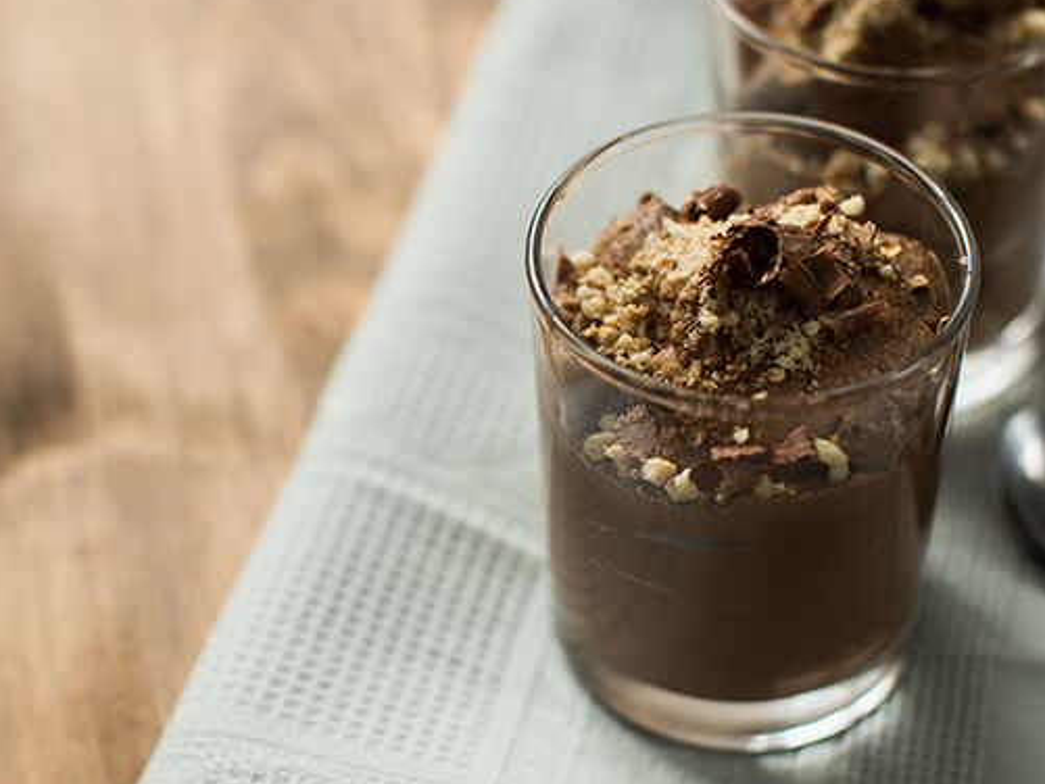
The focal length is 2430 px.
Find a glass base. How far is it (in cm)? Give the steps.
Location: (745, 716)
Edge pixels: (608, 707), (895, 687)
Size in the image = √((895 − 608)² + (707 − 687)²) = 288 px
True size ≈ 4.9 cm
Depth = focal length × true size / size in the image = 2430 × 4.9 / 288 = 41.3 cm
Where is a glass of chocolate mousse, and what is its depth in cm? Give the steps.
Location: (745, 420)
Edge pixels: (733, 745), (758, 113)
Size in the image = √((758 − 733)² + (745 − 113)²) = 632 px
True size ≈ 10.1 cm
Depth = focal length × true size / size in the image = 2430 × 10.1 / 632 = 38.8 cm
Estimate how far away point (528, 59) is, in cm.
54.1
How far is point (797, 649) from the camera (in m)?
0.40
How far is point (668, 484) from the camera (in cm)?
37.3
